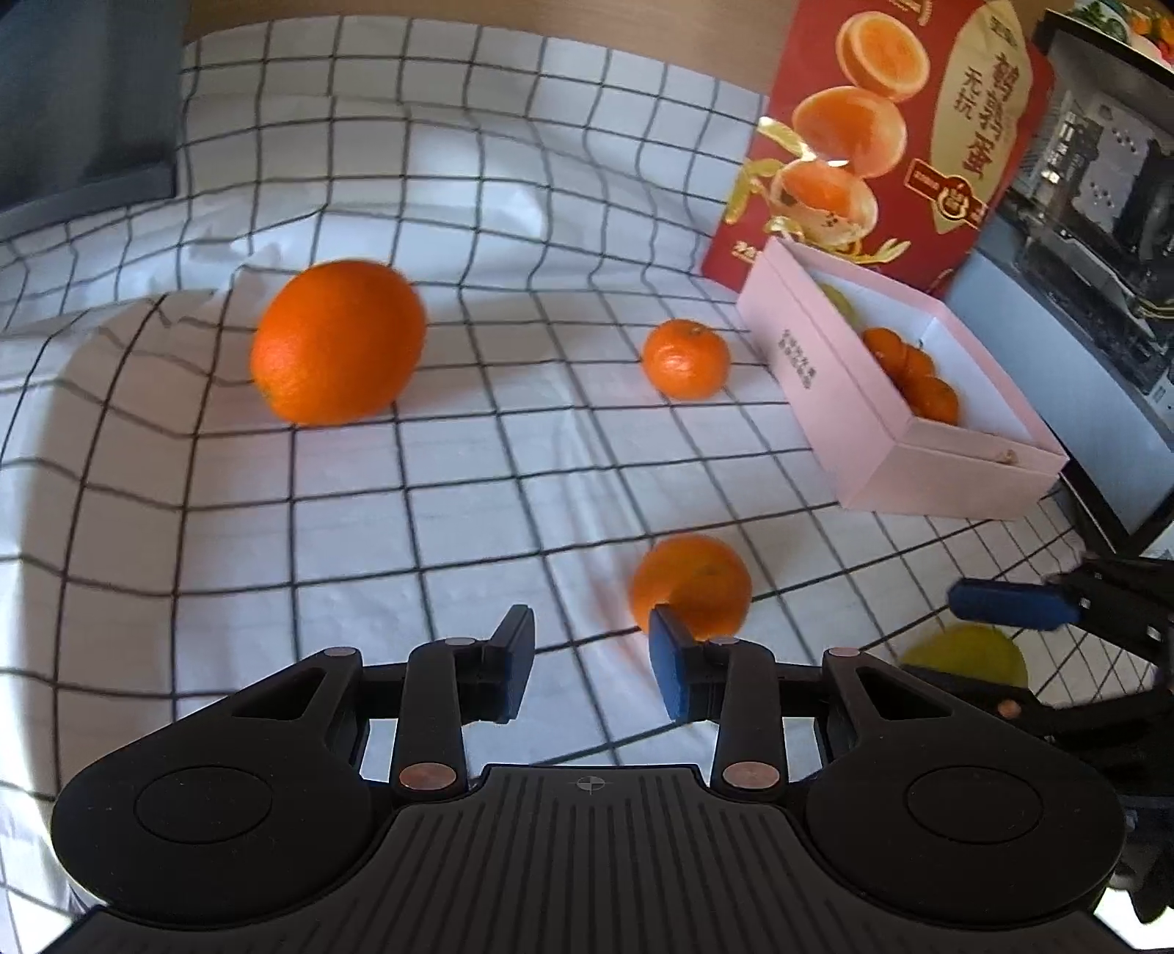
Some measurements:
1. Width of the mandarin at pixel 687,356 greater than 6 centimetres? Write 1 for yes and 0 for no.
0
2. Which is more close to camera, the pink box at pixel 886,459 or the large orange at pixel 340,336?
the large orange
